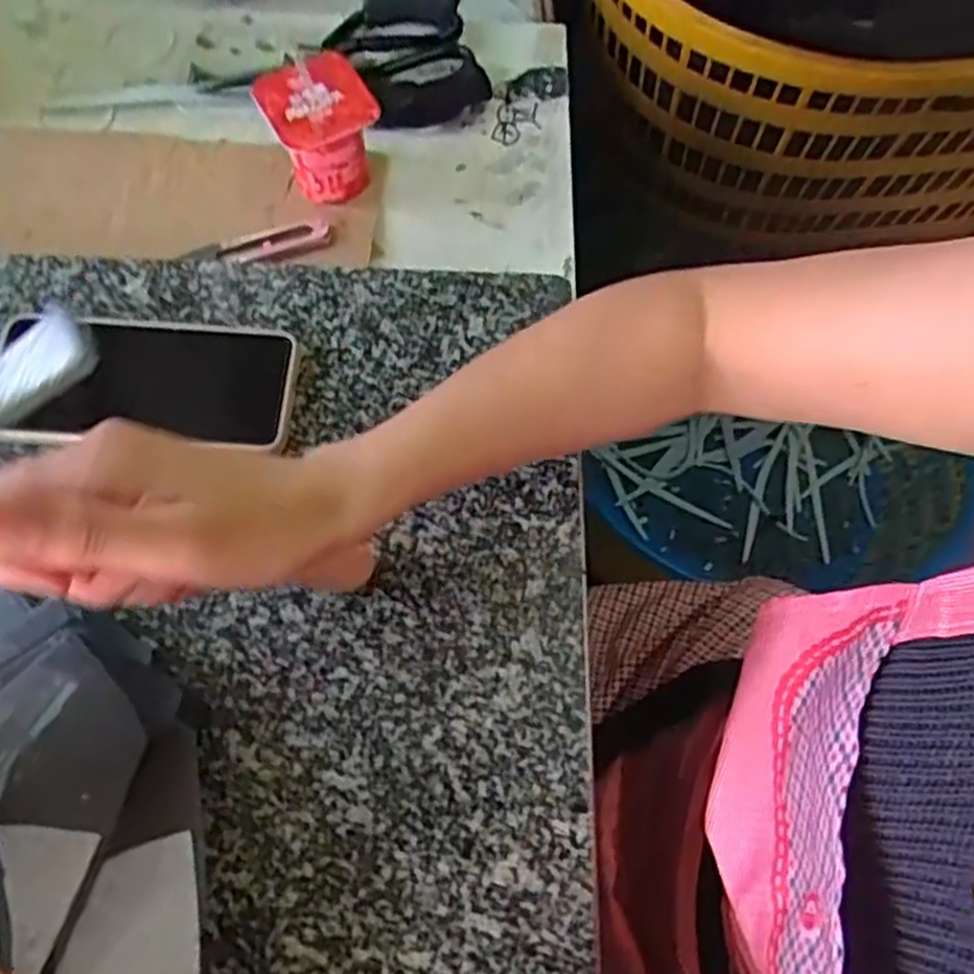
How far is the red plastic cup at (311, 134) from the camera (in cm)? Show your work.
Opposite edges: (286, 63), (355, 198)
Real size ≈ 9.5 cm
Size in the image = √((355 − 286)² + (198 − 63)²) = 152 px
Focal length ≈ 810 px
Depth = focal length × real size ÷ size in the image = 810 × 9.5 ÷ 152 = 50.6 cm
